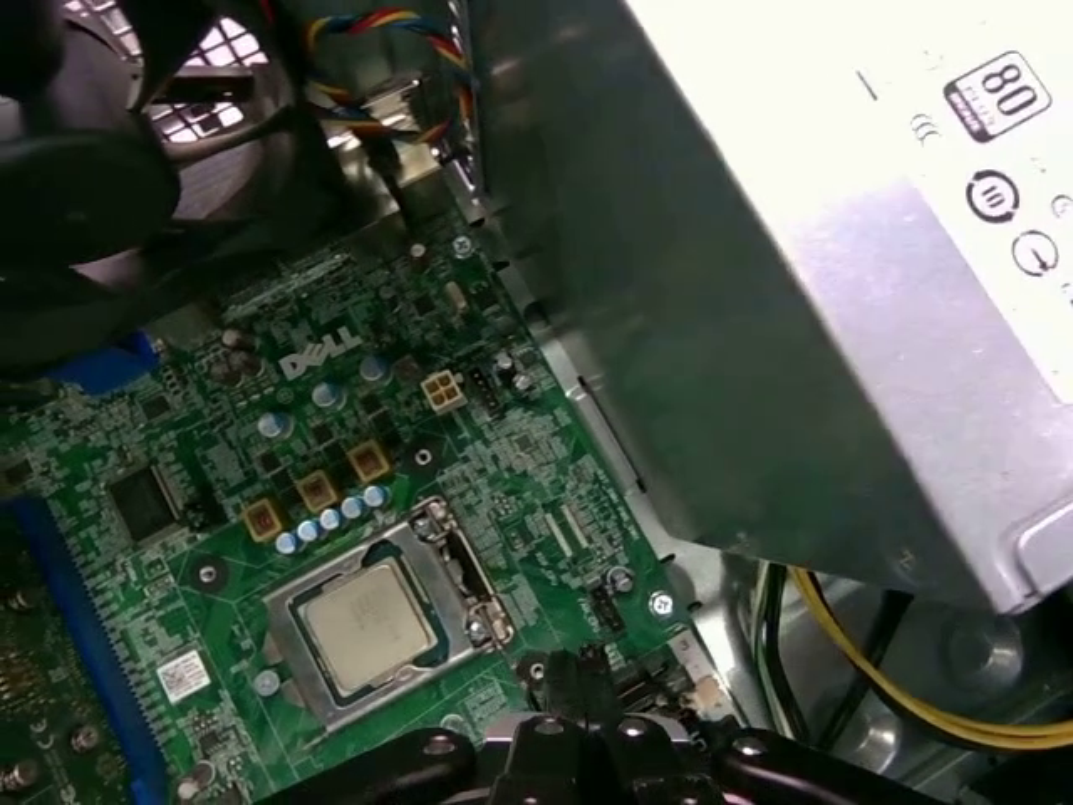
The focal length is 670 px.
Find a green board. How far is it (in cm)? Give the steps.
Pixel: (512, 462)
Endpoints: (116, 647), (573, 406)
Apparent span = sqrt((573 - 116)^2 + (647 - 406)^2) = 517 px
True span: about 16.0 cm
Depth = focal length * true span / apparent span = 670 * 16.0 / 517 = 20.7 cm
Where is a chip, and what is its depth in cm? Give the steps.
Pixel: (139, 495)
Endpoints: (128, 473), (158, 533)
Apparent span = sqrt((158 - 128)^2 + (533 - 473)^2) = 67 px
True span: about 2.1 cm
Depth = focal length * true span / apparent span = 670 * 2.1 / 67 = 21.0 cm
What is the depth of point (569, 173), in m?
0.133
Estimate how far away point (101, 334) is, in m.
0.161
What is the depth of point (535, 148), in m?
0.144
